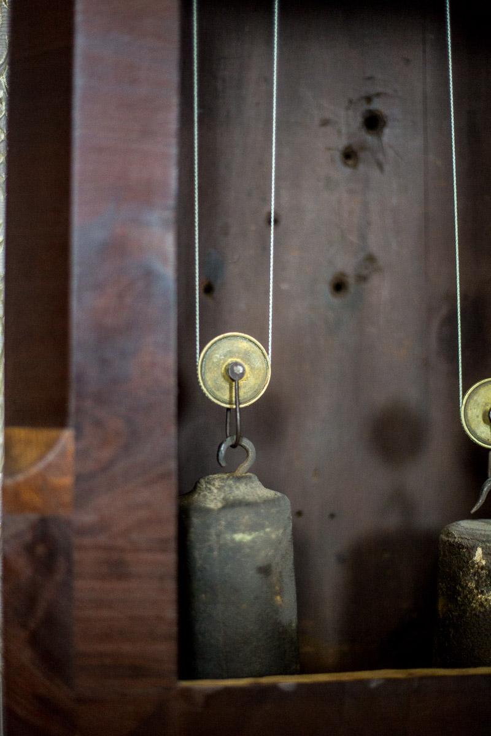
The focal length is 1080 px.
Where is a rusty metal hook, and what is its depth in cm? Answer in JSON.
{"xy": [235, 378], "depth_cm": 74.0}
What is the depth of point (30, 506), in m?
0.642
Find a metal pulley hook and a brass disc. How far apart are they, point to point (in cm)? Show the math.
Metal pulley hook: at (238, 435), depth ≈ 75.6 cm
Brass disc: at (221, 362), depth ≈ 74.6 cm
Difference in the image plane ≈ 5.3 cm
Depth difference = 75.6 − 74.6 = 1.0 cm
Straight-line distance = √(difference in the image plane² + depth difference²) = √(5.3² + 1.0²) = 5.4 cm
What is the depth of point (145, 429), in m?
0.648
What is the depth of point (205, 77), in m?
0.869
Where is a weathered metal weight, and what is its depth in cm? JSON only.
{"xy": [237, 578], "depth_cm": 71.6}
